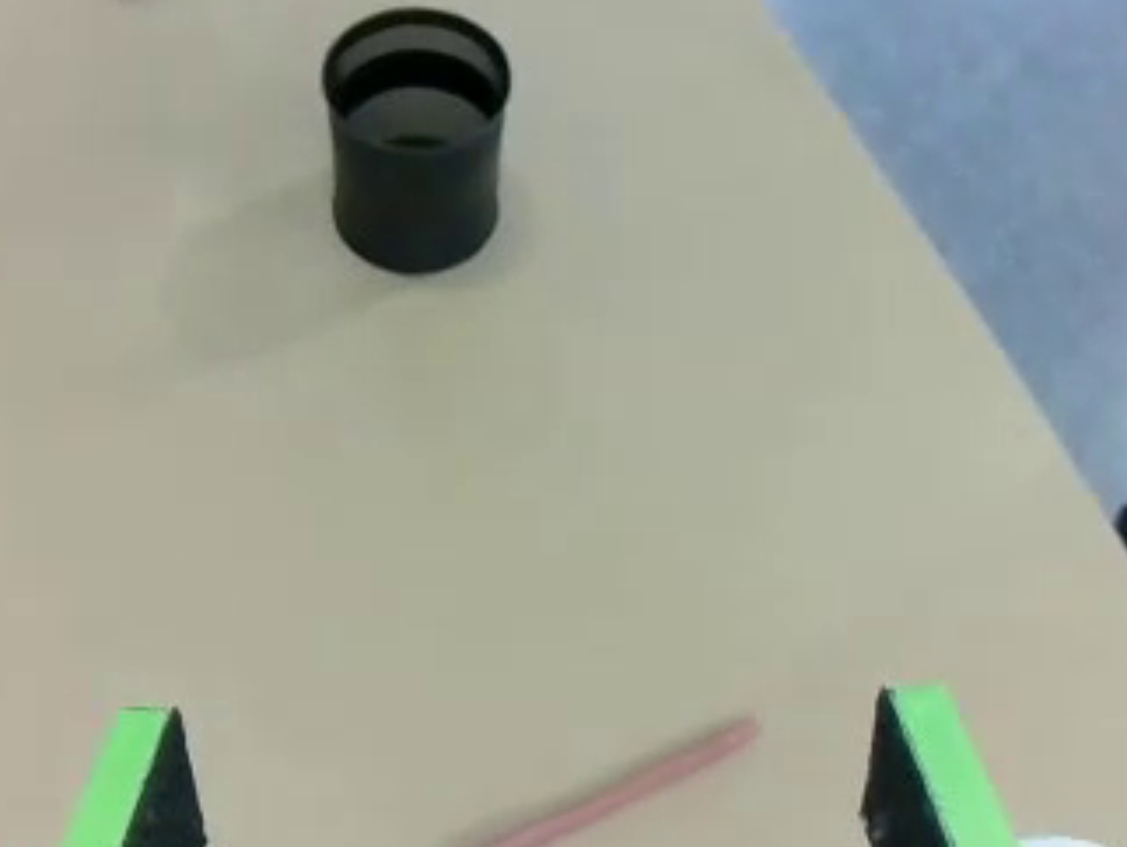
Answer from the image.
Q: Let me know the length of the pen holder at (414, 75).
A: close to 12.5 centimeters
